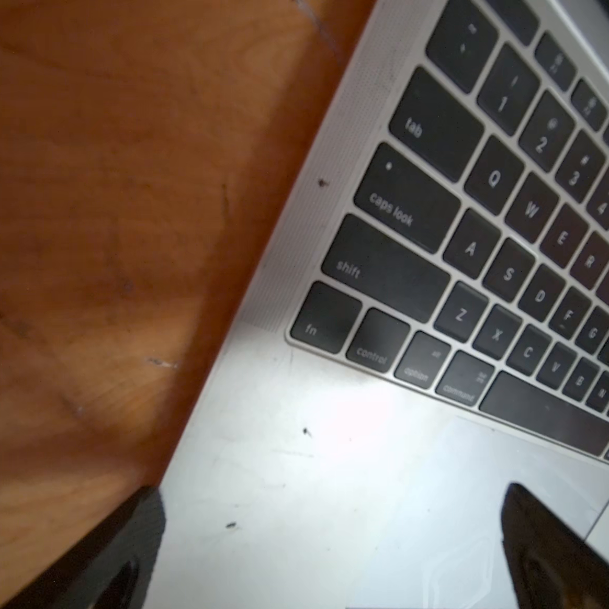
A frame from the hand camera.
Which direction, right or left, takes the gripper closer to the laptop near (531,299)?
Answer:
right
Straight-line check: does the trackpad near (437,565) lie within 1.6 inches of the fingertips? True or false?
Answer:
false
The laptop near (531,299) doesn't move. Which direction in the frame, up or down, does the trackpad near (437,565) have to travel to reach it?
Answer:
up
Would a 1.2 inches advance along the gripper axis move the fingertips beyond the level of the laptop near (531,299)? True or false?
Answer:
false
